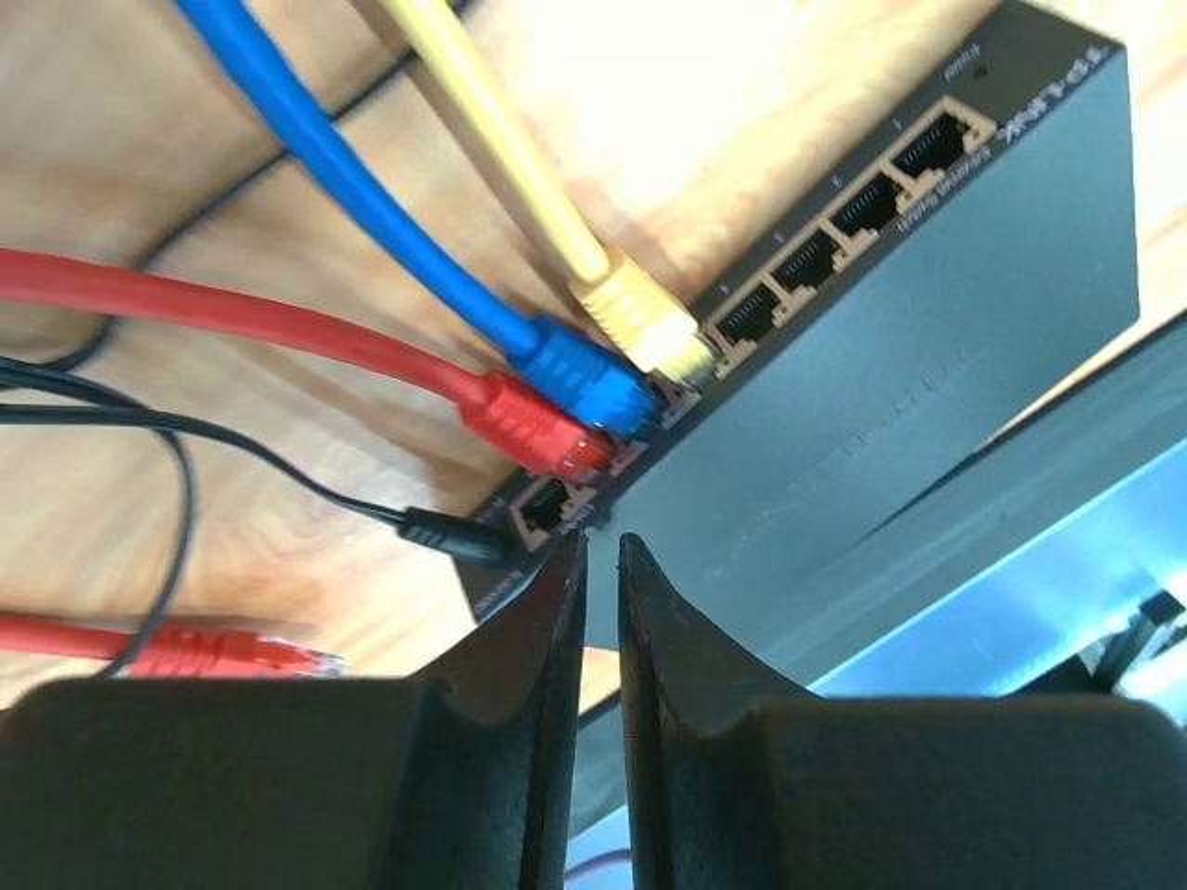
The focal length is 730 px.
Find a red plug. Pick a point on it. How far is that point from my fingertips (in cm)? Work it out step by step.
Where the fingertips would meet: pixel (600, 550), depth ≈ 14.9 cm
Red plug: pixel (516, 418), depth ≈ 12.9 cm
Ahead = object depth − fingertip depth = 12.9 − 14.9 = -2.0 cm
Right of the fingertips ≈ -1.5 cm
Down from the fingertips ≈ -2.6 cm
Total distance = √(ahead² + right² + down²) = √((-2.0)² + (-1.5)² + (-2.6)²) = 3.6 cm
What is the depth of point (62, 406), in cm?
10.0
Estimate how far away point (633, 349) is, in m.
0.13
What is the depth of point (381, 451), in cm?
14.4
